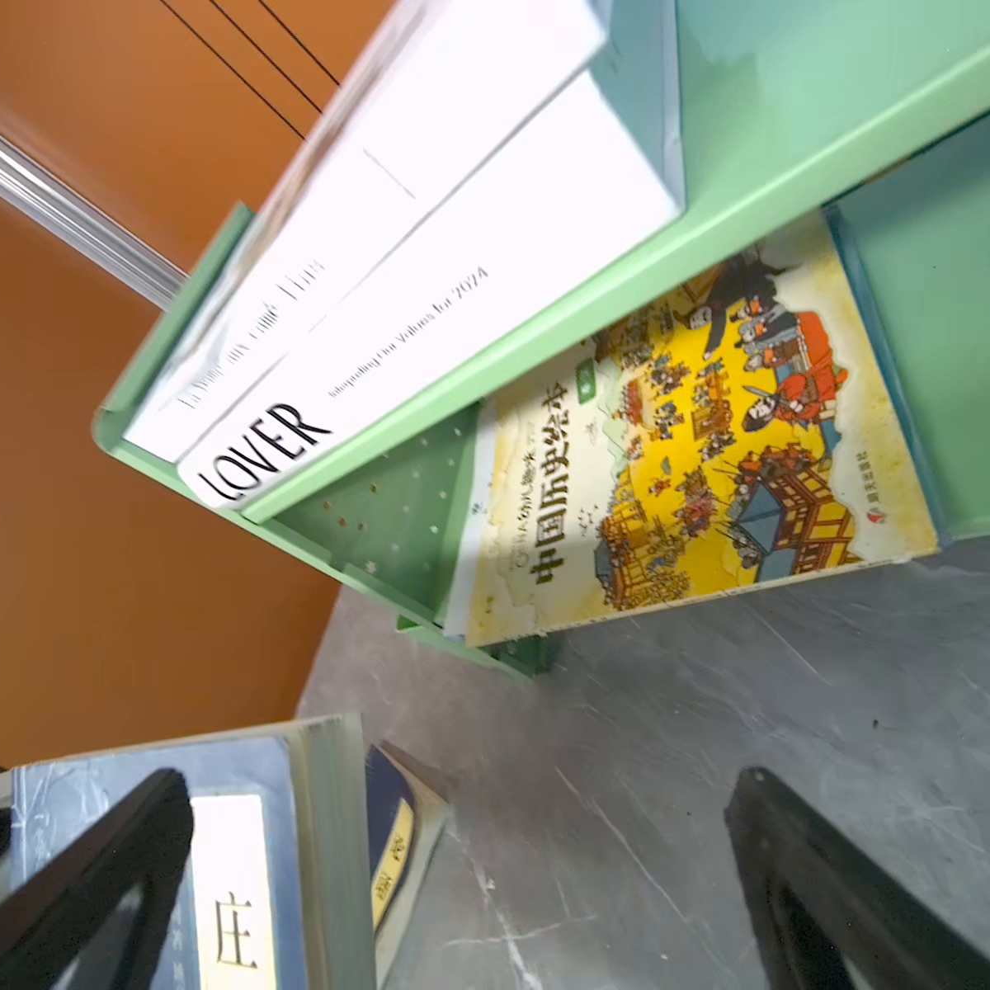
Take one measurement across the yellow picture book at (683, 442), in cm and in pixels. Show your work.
True size ≈ 24.9 cm
Opposite edges: (470, 509), (883, 380)
Size in pixels = √((883 - 470)² + (509 - 380)²) = 433 px
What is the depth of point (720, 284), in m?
0.314
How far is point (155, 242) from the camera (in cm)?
74.2
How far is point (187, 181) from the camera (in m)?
0.642
